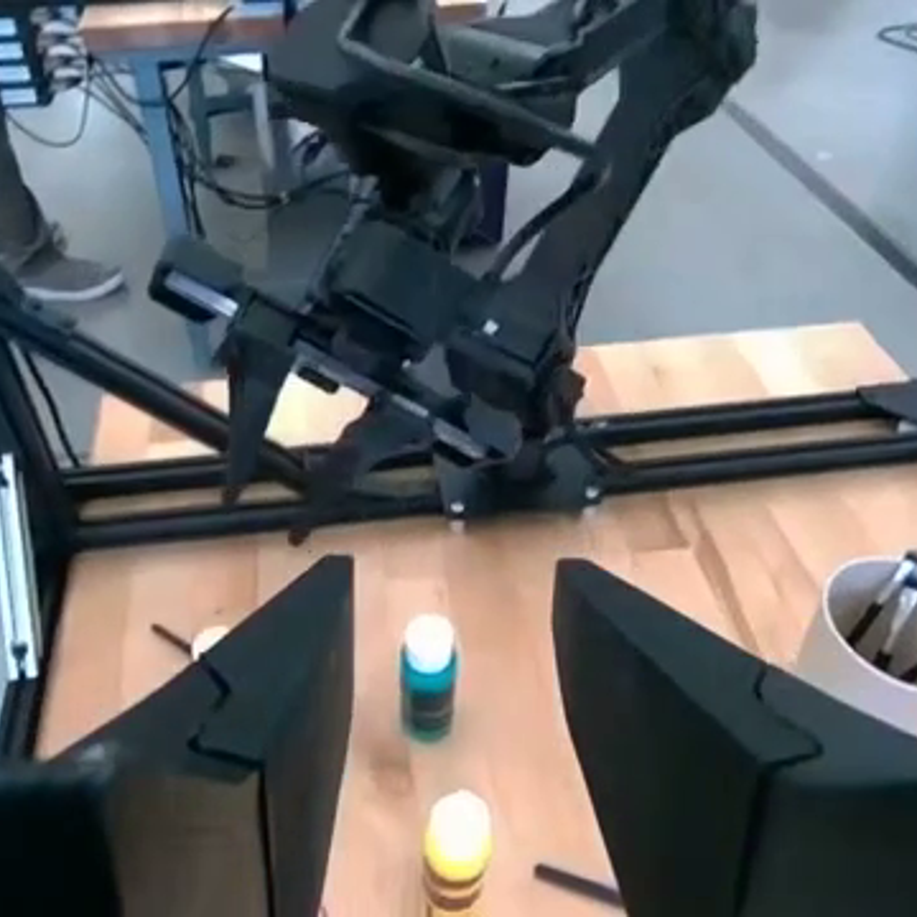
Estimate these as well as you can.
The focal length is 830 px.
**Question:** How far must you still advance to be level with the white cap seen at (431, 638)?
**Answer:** 305mm.

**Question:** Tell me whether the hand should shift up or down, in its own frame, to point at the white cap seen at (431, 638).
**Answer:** Down.

